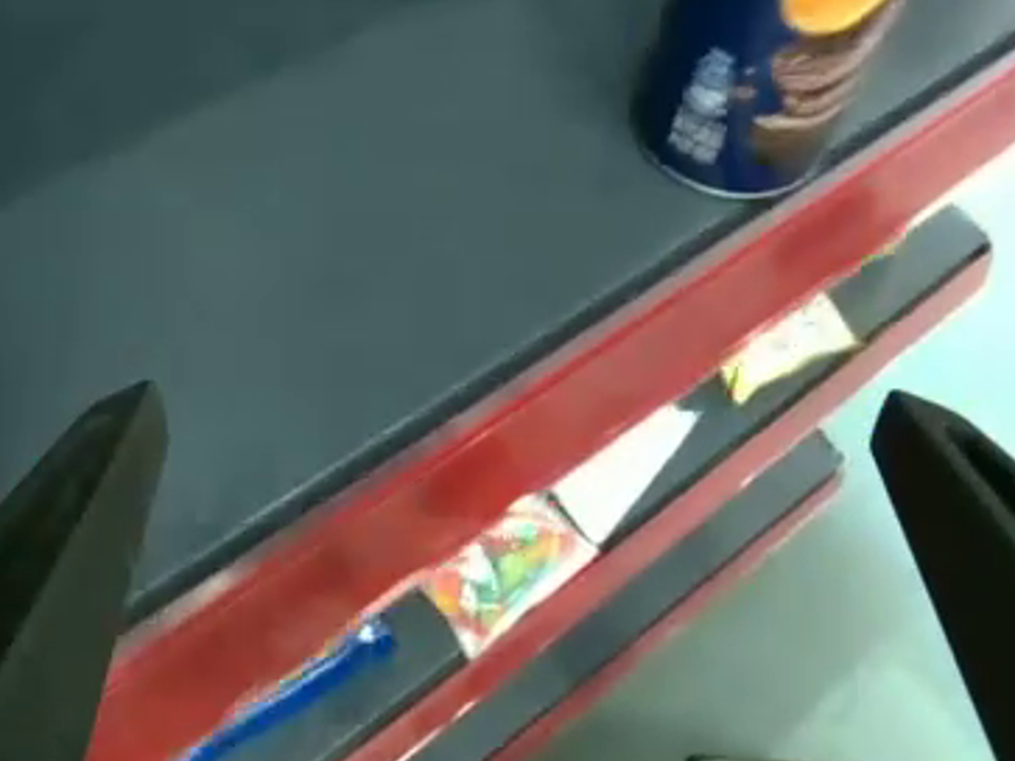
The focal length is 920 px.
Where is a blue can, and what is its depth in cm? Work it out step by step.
Pixel: (778, 54)
Endpoints: (665, 17), (859, 80)
Apparent span = √((859 - 665)² + (80 - 17)²) = 204 px
Actual span ≈ 6.1 cm
Distance from the camera = focal length · actual span / apparent span = 920 · 6.1 / 204 = 27.5 cm
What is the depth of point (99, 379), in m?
0.26
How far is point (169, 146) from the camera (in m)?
0.30
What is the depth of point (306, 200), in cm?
29.6
